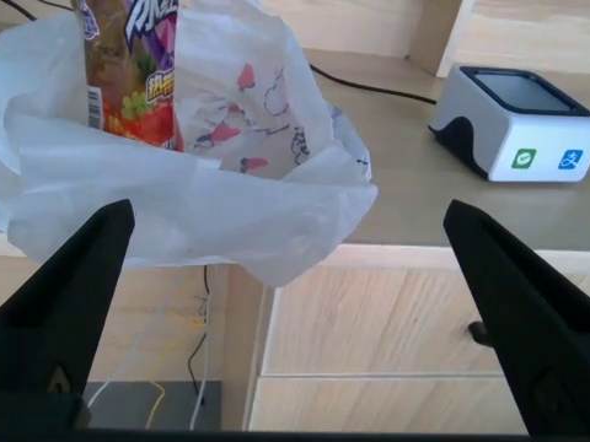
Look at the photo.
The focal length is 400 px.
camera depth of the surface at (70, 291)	8.4 cm
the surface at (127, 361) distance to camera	101.8 cm
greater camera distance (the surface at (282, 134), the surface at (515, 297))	the surface at (282, 134)
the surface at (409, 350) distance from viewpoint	37.3 cm
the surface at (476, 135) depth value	37.4 cm
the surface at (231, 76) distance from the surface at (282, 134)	11.3 cm
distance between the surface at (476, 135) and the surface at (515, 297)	30.9 cm
